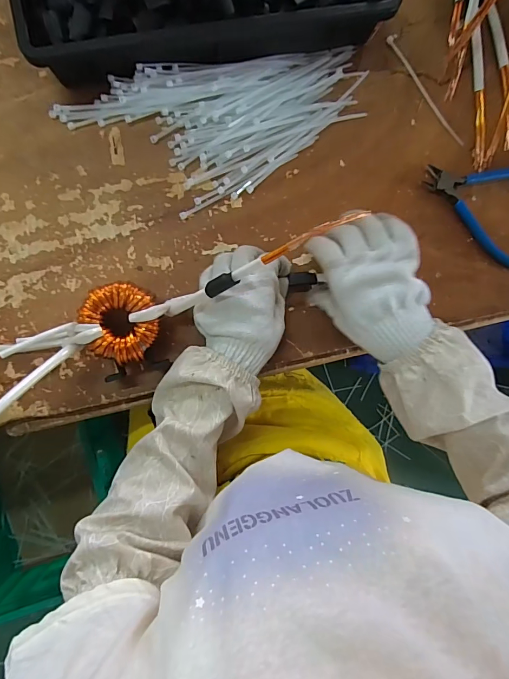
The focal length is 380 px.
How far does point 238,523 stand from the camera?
25.3 centimetres

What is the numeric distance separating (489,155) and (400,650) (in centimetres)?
48.3

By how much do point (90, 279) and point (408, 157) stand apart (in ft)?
1.257

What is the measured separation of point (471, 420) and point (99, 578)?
0.331m

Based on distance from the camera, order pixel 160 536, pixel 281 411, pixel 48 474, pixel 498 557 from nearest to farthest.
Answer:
pixel 498 557
pixel 160 536
pixel 281 411
pixel 48 474

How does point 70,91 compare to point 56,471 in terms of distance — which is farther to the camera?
point 56,471

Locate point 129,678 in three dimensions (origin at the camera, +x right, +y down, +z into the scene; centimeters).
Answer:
(-7.3, 19.7, 22.1)

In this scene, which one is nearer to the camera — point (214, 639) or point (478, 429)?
point (214, 639)

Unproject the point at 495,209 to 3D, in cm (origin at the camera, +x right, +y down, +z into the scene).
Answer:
(27.8, -15.0, 43.8)

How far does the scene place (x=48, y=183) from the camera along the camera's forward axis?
1.339 ft

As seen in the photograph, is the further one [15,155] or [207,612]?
[15,155]

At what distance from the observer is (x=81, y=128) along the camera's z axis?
0.409m

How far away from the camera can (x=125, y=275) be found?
1.345 feet

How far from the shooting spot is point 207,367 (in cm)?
35.5

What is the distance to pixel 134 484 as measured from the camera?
0.343 metres

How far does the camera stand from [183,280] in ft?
1.364

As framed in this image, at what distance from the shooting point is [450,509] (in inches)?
10.38

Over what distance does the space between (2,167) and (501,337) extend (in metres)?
1.334

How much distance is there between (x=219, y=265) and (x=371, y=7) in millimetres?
290

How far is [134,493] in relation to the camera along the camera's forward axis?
33.6cm

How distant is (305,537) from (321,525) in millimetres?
13

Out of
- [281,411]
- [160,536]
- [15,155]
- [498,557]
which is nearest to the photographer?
[498,557]

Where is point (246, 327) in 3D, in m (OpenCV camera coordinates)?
(-0.007, -0.012, 0.358)
